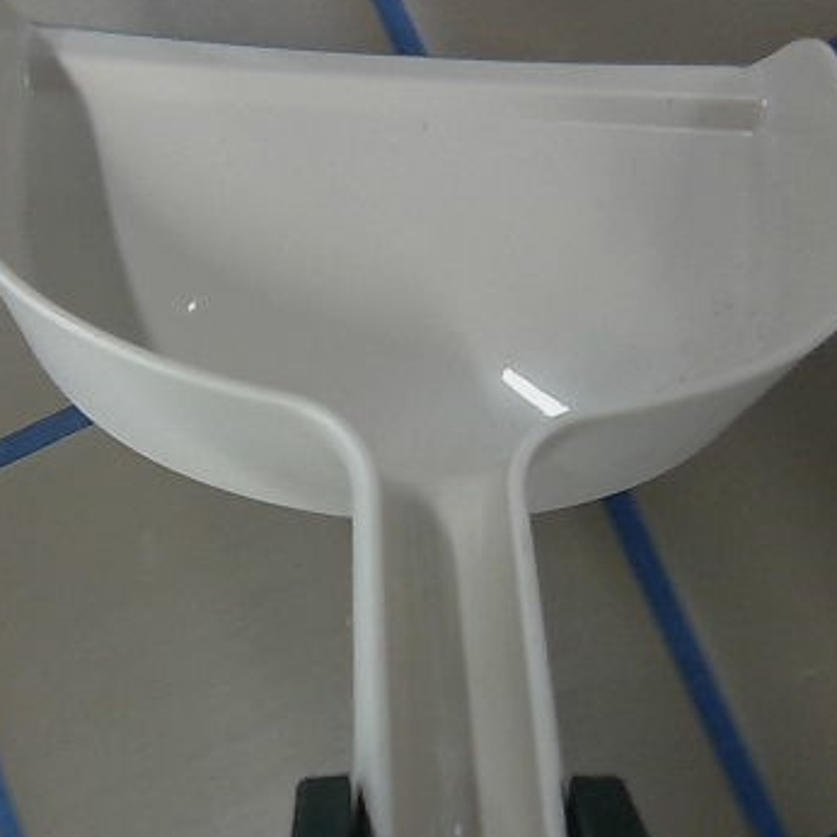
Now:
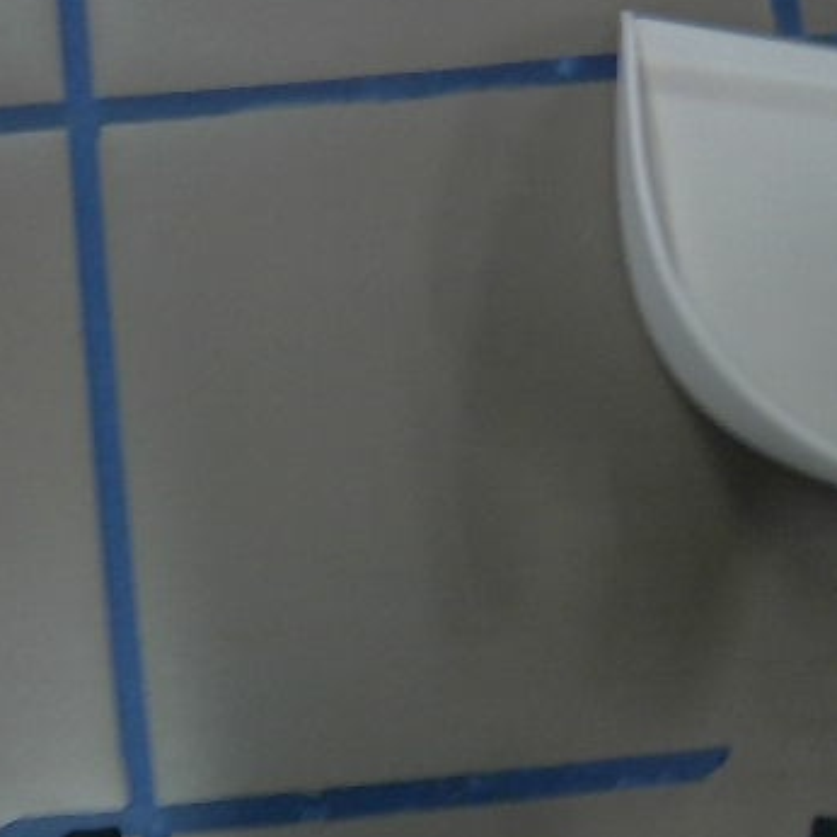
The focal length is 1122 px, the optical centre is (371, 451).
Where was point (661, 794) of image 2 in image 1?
out of view
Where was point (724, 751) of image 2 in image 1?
out of view
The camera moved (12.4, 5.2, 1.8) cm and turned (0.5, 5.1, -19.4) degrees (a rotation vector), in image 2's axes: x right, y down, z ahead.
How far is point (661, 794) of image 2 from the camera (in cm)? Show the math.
In image 1: out of view, so can't triangulate
Depth ~ 35.2 cm
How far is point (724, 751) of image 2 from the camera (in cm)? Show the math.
In image 1: out of view, so can't triangulate
Depth ~ 35.3 cm
